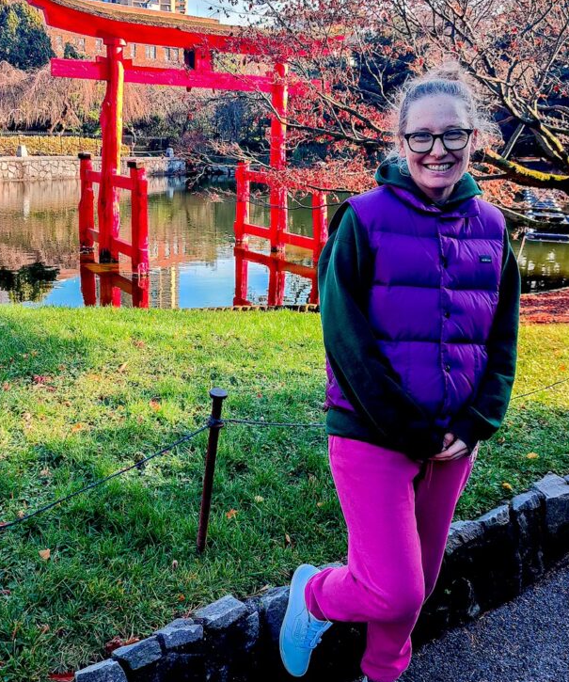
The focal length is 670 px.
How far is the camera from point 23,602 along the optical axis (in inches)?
80.3

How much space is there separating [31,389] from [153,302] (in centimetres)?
603

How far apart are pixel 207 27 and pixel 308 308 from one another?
6.90 m

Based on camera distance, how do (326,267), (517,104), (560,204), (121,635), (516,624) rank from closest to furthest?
(326,267), (121,635), (516,624), (517,104), (560,204)

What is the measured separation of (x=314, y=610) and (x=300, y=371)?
2716 mm

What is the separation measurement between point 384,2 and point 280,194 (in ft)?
15.1

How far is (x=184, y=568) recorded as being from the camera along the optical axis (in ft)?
7.46

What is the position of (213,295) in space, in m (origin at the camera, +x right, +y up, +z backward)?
(-1.09, 0.71, -10.37)

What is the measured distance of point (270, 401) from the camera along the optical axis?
3.87 metres

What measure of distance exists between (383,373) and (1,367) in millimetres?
3180

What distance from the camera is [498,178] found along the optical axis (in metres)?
6.25

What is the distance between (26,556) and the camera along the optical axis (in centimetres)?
226

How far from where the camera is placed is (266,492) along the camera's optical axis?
280 cm

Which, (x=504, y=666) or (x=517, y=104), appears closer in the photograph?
(x=504, y=666)

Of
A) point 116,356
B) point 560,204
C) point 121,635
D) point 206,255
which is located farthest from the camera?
point 206,255

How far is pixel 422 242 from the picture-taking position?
1640 millimetres

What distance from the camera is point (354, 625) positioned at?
220 centimetres

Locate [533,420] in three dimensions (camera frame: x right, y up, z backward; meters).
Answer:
(1.39, -0.44, -3.80)

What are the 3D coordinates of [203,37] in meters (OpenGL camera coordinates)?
(-1.44, 5.40, -11.66)

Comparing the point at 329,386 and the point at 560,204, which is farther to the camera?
the point at 560,204

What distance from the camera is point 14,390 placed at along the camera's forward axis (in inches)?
145

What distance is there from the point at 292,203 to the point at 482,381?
703 inches

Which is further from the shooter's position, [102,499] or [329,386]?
[102,499]
